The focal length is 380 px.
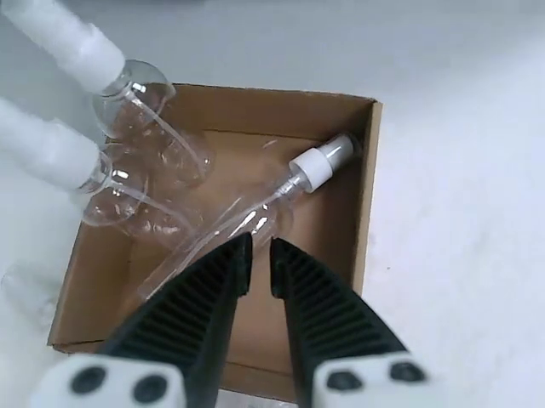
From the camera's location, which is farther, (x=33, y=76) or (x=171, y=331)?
(x=33, y=76)

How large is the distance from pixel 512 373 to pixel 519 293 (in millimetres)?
43

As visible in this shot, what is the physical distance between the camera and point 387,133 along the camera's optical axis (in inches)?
10.30

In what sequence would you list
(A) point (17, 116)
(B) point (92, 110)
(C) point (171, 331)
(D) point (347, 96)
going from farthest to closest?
(B) point (92, 110) → (D) point (347, 96) → (A) point (17, 116) → (C) point (171, 331)

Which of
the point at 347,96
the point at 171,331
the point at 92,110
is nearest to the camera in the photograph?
the point at 171,331

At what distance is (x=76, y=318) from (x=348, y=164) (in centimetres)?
18.8

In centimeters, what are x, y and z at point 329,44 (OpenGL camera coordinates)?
(3.6, 12.2, -29.4)

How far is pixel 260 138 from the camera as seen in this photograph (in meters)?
0.28

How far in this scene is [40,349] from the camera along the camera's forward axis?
25.6 centimetres

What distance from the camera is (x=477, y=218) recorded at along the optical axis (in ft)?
0.77

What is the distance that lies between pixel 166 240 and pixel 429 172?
18.0 centimetres

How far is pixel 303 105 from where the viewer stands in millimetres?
230

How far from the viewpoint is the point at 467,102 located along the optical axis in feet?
0.85

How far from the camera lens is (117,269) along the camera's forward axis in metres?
0.25

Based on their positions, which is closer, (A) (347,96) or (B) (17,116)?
(B) (17,116)

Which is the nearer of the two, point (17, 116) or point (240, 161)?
point (17, 116)

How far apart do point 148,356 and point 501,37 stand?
304 millimetres

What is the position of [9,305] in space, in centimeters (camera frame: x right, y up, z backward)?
(-19.2, -7.1, -27.0)

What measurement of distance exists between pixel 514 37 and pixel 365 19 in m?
0.11

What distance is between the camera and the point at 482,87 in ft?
0.86

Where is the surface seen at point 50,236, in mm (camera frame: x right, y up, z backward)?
(-169, -24, -281)

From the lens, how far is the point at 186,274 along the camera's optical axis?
0.365ft

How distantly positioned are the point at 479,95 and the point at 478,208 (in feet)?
0.27
